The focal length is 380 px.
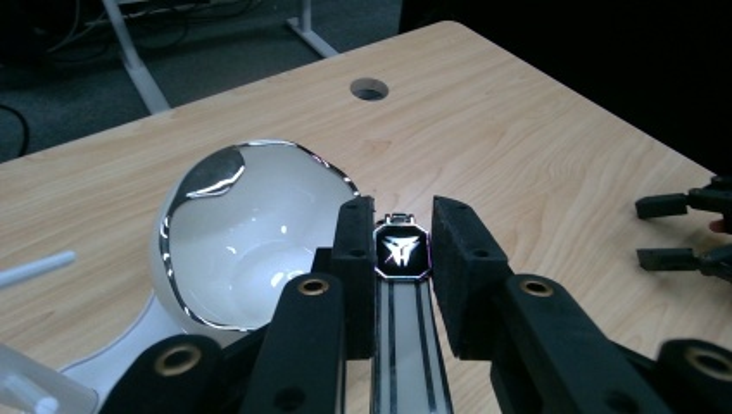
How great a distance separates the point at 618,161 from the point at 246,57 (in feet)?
5.087

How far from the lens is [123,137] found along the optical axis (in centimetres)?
37.9

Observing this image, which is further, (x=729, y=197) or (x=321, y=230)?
(x=729, y=197)

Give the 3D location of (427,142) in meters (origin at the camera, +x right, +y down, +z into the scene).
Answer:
(0.069, -0.074, 0.424)

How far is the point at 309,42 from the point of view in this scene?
1715 millimetres

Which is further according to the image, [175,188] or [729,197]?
[729,197]

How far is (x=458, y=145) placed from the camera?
1.399ft

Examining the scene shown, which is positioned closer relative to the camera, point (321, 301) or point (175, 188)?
point (321, 301)

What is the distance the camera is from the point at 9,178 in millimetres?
334

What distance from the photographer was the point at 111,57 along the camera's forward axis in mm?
1527

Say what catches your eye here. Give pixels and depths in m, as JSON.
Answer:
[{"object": "glossy white ball-shaped bowl", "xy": [246, 233], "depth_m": 0.271}, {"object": "white rod", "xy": [35, 268], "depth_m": 0.164}]

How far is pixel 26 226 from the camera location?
0.306 meters

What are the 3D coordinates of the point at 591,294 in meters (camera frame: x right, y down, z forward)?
(0.195, 0.075, 0.324)

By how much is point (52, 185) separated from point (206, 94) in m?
1.223

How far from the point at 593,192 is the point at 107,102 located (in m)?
1.572

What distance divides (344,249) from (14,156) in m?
1.554

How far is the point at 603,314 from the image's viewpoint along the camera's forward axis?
312mm

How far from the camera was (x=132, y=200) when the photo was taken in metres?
0.332
